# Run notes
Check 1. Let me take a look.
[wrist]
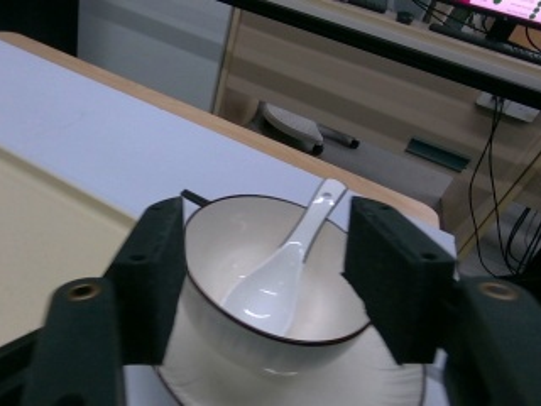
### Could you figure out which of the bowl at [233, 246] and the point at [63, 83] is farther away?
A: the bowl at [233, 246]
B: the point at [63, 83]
B

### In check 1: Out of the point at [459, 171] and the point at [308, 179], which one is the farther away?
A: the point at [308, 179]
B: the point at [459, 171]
B

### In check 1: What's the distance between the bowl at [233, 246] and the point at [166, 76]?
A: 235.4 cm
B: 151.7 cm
B

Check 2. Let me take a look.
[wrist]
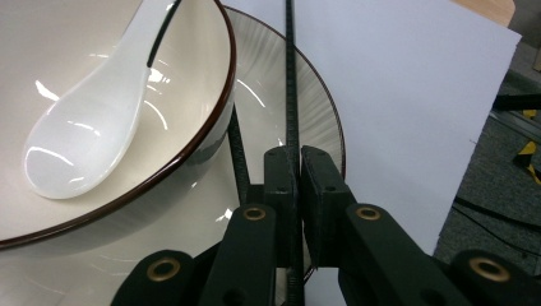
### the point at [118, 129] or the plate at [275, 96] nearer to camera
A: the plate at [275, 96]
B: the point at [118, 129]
B

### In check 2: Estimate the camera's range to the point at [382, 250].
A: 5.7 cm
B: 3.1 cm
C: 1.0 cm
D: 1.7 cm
A

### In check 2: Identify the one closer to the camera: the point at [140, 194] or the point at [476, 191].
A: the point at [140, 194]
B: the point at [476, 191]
A

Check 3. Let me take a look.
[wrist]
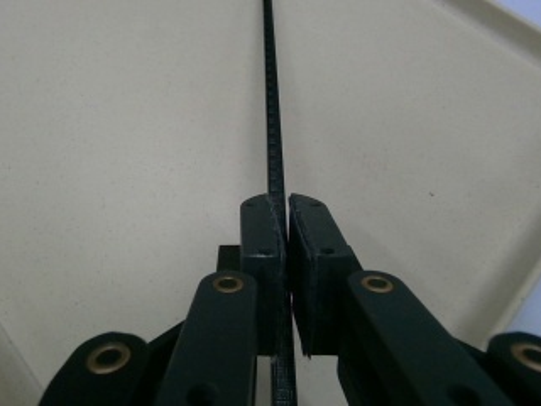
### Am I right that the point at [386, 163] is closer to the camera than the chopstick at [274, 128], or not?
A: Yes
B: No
B

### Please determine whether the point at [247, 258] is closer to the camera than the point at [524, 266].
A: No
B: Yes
B

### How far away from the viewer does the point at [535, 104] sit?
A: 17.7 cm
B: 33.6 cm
A

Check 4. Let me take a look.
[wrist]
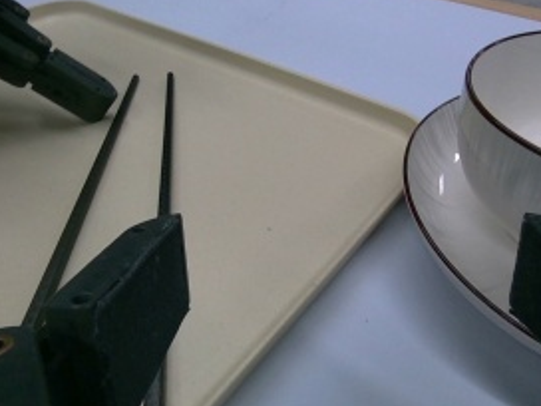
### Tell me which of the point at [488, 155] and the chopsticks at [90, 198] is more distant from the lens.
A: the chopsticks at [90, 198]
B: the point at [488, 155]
A

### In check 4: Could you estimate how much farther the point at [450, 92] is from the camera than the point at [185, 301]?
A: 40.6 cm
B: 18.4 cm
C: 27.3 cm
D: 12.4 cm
B

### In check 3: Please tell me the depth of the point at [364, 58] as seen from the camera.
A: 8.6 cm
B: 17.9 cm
B

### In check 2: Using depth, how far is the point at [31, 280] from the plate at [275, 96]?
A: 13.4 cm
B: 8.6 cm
A

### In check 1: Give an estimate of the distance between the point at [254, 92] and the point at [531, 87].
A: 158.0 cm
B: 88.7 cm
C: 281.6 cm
B

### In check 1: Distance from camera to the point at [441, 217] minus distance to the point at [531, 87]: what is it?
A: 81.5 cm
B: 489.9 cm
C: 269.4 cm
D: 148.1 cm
A

